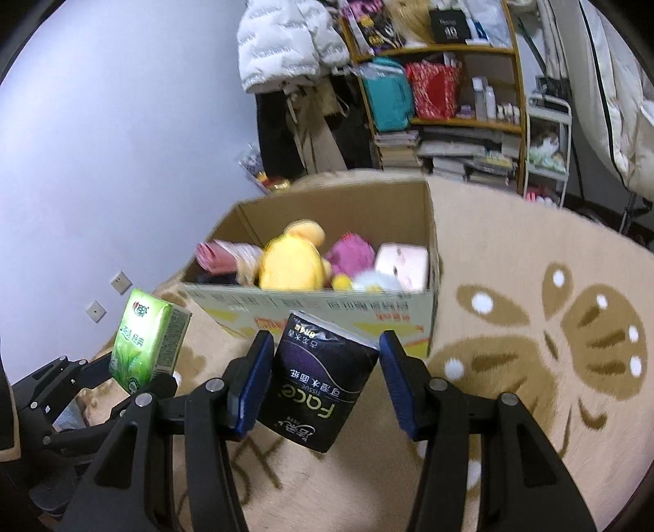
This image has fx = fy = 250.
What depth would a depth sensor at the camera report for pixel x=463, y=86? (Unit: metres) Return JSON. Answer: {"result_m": 0.749}
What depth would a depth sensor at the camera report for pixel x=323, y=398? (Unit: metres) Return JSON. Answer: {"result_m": 0.107}
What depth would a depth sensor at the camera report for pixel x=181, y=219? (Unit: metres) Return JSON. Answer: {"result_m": 1.082}
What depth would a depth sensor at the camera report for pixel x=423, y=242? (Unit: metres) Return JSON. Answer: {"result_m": 0.287}
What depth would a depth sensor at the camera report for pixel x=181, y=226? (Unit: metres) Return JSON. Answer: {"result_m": 1.093}
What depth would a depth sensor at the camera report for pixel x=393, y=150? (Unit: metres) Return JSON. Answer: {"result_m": 1.016}
